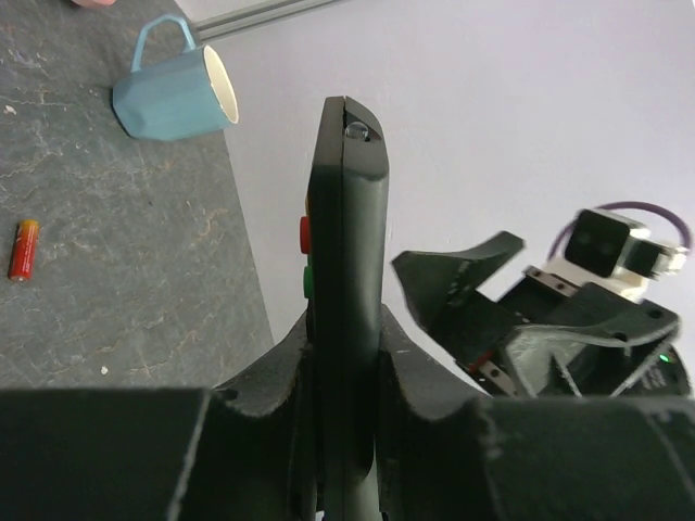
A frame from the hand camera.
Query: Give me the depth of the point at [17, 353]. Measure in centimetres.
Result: 26.0 cm
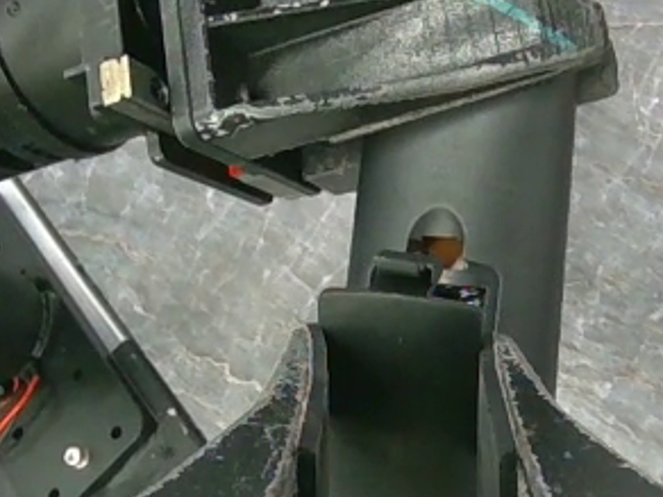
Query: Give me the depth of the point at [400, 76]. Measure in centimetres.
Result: 18.1 cm
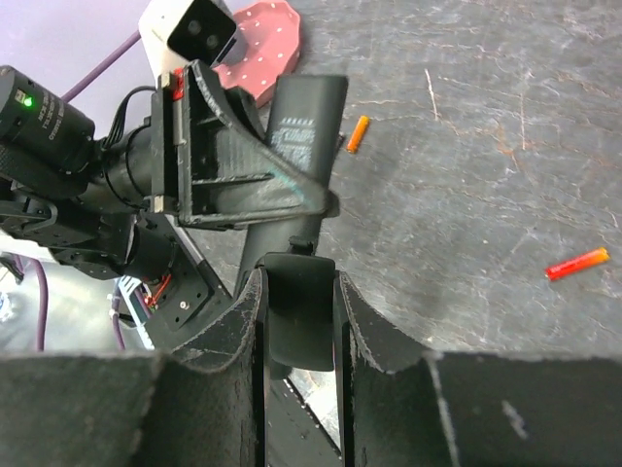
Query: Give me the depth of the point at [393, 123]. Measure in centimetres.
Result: 41.0 cm
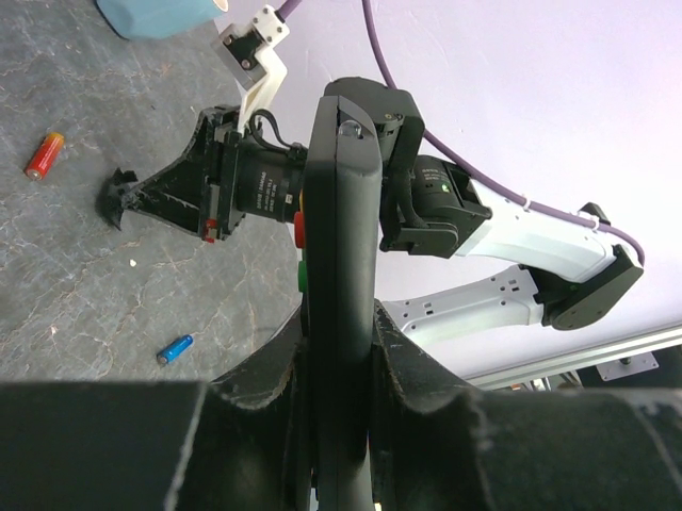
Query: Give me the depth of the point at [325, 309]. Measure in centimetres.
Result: 8.8 cm
